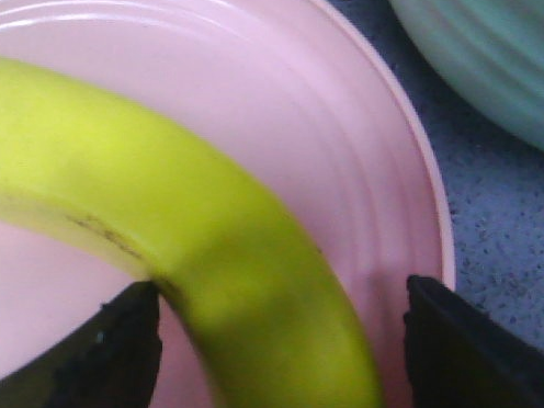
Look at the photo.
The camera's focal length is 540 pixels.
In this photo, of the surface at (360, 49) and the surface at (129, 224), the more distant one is the surface at (360, 49).
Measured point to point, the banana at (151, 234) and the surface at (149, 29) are 8 centimetres apart.
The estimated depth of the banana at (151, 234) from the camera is 11 centimetres.
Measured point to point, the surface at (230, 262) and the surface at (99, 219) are 3 centimetres apart.
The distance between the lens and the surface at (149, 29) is 17 centimetres.
